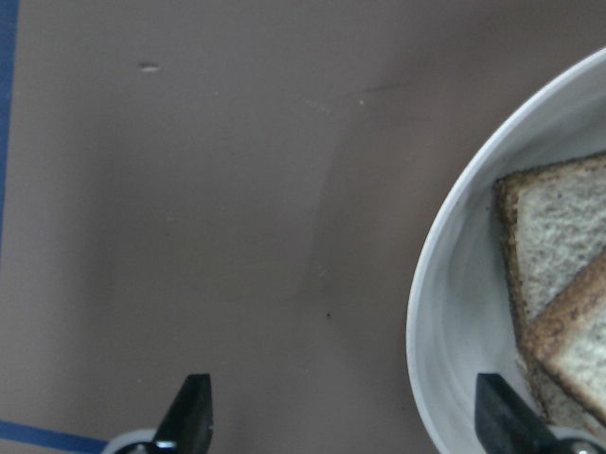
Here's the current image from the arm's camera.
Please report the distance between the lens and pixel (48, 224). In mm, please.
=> I'd say 170 mm.
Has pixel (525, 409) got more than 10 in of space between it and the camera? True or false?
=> False
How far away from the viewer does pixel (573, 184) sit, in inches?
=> Roughly 5.8 in.
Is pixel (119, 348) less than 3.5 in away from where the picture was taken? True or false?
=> False
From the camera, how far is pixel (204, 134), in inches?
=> Approximately 6.4 in.
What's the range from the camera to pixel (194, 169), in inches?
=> Depth: 6.5 in.
